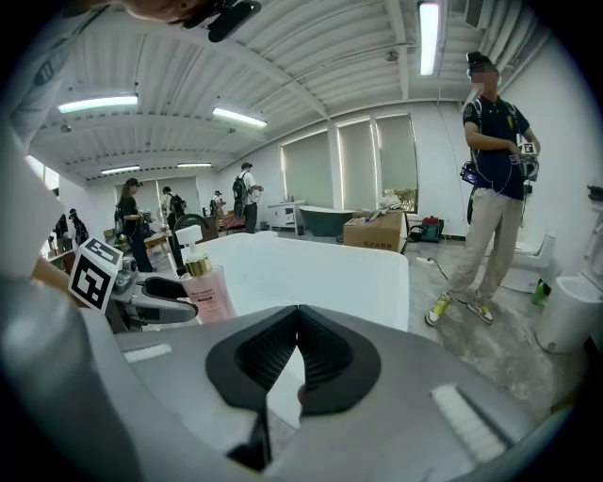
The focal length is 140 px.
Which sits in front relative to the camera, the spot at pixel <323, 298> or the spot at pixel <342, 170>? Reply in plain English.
The spot at pixel <323, 298> is closer to the camera.
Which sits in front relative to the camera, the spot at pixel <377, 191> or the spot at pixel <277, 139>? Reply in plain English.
The spot at pixel <377, 191> is closer to the camera.
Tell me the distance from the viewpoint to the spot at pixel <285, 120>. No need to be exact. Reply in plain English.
Somewhere near 2.8 m.
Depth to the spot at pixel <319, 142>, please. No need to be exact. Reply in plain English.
The depth is 3.0 m.
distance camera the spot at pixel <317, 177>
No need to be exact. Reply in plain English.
Roughly 3.3 m from the viewpoint.
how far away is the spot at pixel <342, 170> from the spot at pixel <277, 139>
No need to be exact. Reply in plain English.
2.1 m
